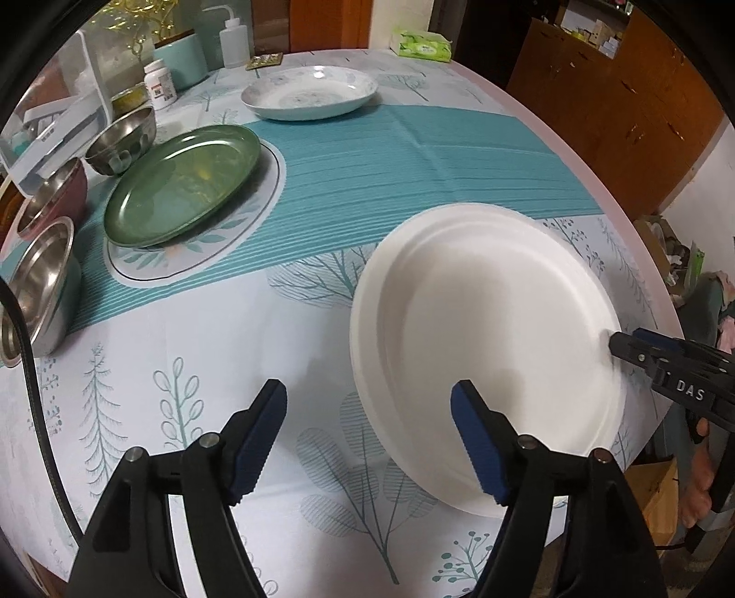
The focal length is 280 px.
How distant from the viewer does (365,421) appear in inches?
5.93

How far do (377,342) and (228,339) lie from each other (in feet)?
0.307

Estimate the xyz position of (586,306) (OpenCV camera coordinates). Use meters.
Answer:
(0.189, -0.005, 0.188)

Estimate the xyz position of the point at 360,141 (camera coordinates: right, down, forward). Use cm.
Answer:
(-0.5, -17.9, 25.8)

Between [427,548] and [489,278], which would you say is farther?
[489,278]

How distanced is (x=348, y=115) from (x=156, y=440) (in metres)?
0.372

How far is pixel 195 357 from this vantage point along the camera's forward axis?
0.509 feet

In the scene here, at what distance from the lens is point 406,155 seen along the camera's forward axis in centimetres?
25.3

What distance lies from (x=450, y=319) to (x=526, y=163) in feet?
0.865

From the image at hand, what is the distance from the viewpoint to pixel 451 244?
19.8 cm

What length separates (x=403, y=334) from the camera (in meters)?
0.174

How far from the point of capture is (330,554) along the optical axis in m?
0.115

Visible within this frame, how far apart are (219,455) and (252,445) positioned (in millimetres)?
12

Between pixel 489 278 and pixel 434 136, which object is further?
pixel 434 136

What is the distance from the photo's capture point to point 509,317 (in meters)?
0.186

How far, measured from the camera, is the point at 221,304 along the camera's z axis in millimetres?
172

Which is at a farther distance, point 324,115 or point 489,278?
point 324,115

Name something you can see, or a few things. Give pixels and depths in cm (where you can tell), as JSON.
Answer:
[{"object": "teal cup", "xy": [181, 59]}, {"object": "white bottle", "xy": [233, 41]}, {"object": "white paper plate", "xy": [487, 340], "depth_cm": 17.7}, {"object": "green plate", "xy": [183, 183], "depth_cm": 21.3}, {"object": "small pill jar", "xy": [161, 80]}, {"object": "green tissue pack", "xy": [423, 45]}]
